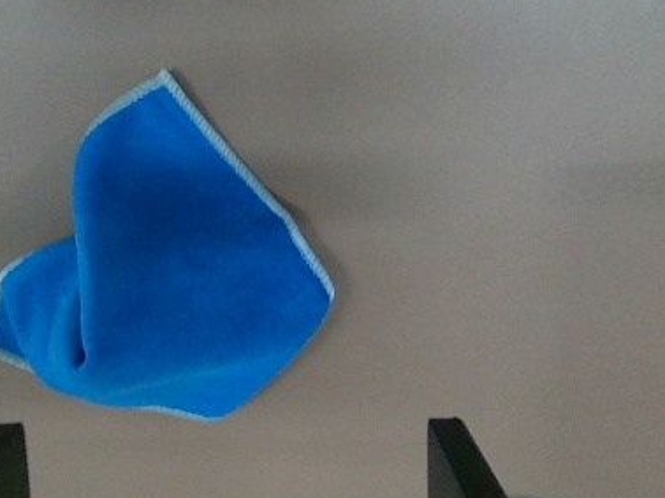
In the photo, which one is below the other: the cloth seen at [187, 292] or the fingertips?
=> the fingertips
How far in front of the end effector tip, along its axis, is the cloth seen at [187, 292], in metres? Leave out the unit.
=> 0.166
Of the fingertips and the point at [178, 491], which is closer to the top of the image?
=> the fingertips
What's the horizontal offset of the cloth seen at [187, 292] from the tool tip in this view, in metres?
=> left 0.030
